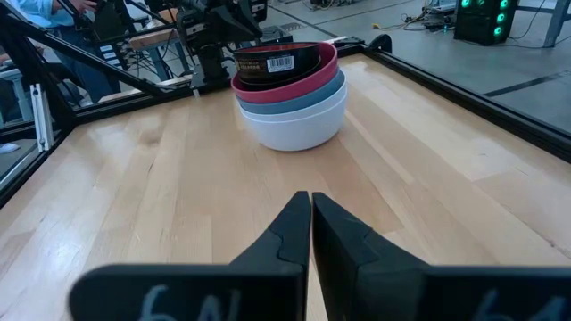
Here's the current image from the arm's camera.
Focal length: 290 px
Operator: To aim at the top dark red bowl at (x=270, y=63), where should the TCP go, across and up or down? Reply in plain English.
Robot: About 2.7 cm left and 4.1 cm up.
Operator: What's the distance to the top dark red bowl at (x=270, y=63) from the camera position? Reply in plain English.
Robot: 33.6 cm from the camera.
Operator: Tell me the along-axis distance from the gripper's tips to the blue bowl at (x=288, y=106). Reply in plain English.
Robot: Estimated 25.8 cm.
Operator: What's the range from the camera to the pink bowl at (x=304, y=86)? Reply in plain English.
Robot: Roughly 34.3 cm from the viewpoint.
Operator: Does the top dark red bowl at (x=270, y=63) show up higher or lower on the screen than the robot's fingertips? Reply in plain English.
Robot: The top dark red bowl at (x=270, y=63) is higher in the camera image.
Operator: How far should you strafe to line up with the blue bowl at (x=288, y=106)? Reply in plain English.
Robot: 0.6 cm left.
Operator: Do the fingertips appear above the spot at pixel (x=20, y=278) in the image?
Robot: Yes.
